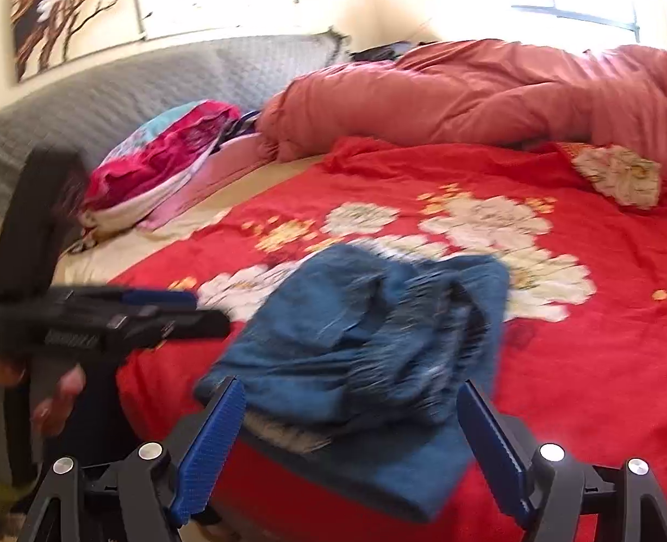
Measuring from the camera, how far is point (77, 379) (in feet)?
0.504

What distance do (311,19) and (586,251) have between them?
237.7 centimetres

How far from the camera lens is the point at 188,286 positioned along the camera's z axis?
40.4cm

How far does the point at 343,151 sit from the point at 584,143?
1.675ft

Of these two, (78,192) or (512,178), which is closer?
(78,192)

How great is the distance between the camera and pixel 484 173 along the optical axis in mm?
551

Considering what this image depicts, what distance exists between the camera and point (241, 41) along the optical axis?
135.4 centimetres

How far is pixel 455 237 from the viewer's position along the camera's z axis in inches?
15.36

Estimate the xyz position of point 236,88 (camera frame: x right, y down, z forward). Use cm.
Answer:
(-44.9, -83.9, 131.8)

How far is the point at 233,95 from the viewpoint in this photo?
1.315 metres

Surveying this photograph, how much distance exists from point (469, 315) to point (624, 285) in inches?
8.57

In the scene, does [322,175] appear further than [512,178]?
Yes

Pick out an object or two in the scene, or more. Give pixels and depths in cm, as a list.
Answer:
- grey headboard (110,93): 88.3 cm

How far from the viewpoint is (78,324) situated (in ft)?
0.387

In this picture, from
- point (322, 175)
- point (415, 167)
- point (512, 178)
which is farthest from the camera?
point (322, 175)

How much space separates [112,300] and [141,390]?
14.2 cm

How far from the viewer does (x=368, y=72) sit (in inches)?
28.73

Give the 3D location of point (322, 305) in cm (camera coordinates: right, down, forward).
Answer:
(-0.8, 2.4, 23.2)
